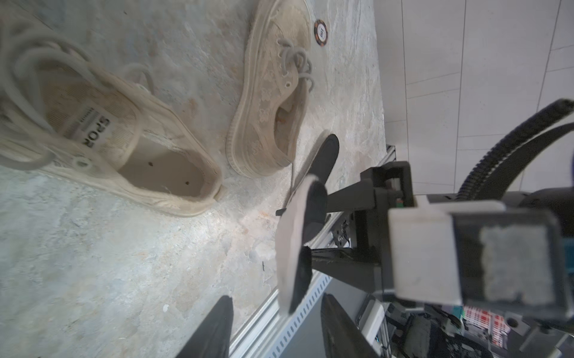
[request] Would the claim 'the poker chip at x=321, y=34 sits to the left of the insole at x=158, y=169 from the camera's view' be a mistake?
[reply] Yes.
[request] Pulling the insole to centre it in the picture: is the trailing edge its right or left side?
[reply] Left.
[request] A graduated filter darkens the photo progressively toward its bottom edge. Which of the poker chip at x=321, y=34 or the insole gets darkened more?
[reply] The insole.
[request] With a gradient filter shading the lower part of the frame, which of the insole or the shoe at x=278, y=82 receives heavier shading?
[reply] The insole.
